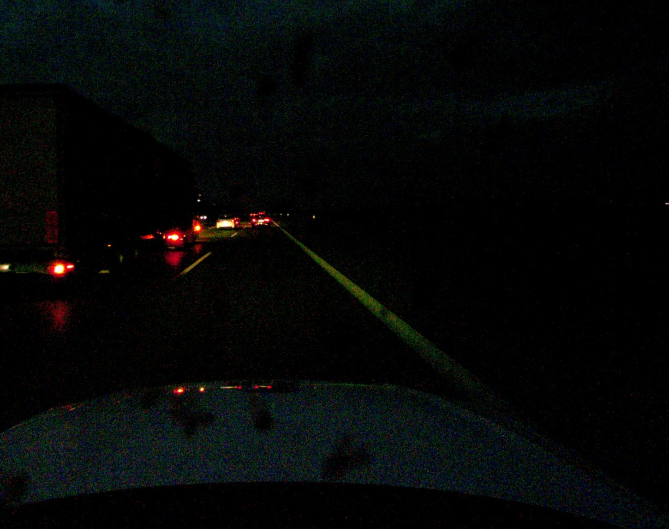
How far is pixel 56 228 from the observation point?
7.14 m

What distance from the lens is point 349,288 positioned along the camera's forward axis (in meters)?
9.14

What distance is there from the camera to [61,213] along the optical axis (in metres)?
7.29

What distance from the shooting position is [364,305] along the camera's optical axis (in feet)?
24.5

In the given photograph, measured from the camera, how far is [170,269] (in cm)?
1197

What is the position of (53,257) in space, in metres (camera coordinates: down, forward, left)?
(-0.07, 7.35, 5.03)

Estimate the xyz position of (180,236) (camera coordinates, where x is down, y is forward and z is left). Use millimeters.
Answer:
(-1163, 18717, 6736)

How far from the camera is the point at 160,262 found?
13.4 m

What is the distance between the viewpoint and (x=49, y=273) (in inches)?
287

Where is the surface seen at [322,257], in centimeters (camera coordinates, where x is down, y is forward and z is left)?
(-24, 1512, 47)

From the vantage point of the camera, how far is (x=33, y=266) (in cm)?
661

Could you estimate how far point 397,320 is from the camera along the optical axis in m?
6.54
